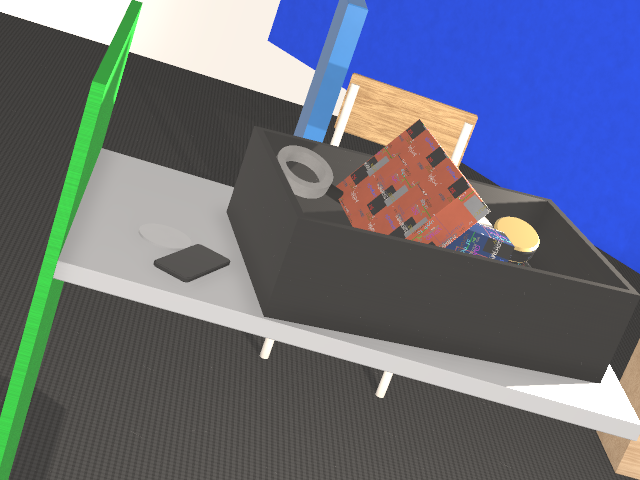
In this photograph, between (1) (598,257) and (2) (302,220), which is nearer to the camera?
(2) (302,220)

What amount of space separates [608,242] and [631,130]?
0.54 meters

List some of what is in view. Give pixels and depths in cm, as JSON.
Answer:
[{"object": "box", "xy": [412, 192], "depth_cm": 209.3}, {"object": "can", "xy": [519, 237], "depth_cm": 222.4}]

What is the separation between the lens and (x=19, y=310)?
3746 mm

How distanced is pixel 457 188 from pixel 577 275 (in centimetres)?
37.9

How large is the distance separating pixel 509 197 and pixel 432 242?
1.433 ft

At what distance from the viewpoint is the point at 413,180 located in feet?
6.95

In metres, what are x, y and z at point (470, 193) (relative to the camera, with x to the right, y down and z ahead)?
(0.234, -0.072, 1.997)

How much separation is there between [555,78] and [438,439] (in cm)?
297.1

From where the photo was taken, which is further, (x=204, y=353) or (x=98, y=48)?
(x=98, y=48)

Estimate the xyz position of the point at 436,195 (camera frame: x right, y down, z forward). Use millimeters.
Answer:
(185, -71, 2039)

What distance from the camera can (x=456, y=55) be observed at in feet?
22.35

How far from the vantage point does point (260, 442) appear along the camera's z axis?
11.511 feet

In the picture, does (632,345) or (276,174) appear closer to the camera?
(276,174)

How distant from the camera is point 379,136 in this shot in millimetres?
4109

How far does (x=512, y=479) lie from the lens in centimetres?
378.3

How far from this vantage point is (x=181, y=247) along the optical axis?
2094 mm

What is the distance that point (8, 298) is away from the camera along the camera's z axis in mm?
3791
